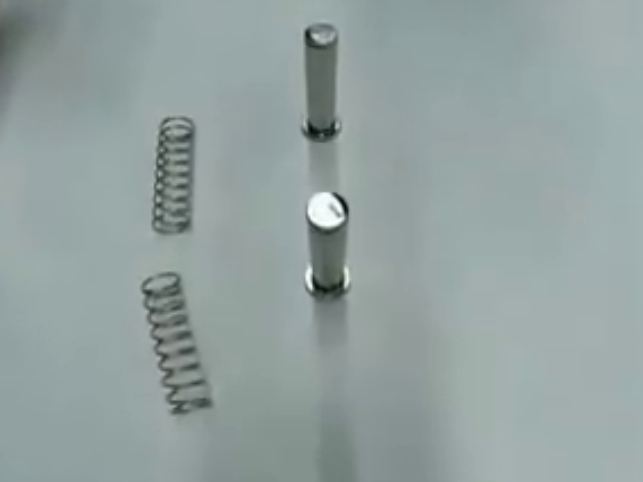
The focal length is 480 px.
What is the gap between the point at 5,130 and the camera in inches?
8.83

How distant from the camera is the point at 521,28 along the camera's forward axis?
25.0 centimetres

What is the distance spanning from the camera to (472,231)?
192mm

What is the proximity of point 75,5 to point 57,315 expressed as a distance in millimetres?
220

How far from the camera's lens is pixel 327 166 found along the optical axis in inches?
8.06

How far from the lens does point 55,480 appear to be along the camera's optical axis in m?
0.15

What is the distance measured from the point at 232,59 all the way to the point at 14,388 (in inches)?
7.30

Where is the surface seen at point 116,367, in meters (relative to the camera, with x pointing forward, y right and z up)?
(0.170, -0.080, -0.046)

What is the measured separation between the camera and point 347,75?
227 millimetres

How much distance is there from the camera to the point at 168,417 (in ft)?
0.53

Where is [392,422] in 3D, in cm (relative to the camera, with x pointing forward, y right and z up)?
(16.1, 2.6, -6.4)

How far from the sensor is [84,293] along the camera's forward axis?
183mm

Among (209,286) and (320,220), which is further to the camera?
(209,286)

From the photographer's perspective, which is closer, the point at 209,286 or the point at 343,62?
the point at 209,286

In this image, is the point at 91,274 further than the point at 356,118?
No

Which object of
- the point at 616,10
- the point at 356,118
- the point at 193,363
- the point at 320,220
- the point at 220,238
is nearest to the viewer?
the point at 320,220

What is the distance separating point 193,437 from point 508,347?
0.12 m

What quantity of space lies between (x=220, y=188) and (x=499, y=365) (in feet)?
0.44

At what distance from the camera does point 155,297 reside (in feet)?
0.59

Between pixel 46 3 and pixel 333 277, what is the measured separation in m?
0.30

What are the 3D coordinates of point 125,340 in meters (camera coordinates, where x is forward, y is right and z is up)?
(0.174, -0.077, -0.036)

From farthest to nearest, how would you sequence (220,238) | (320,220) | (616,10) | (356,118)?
(616,10)
(356,118)
(220,238)
(320,220)

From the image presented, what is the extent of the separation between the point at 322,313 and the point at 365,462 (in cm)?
5.7
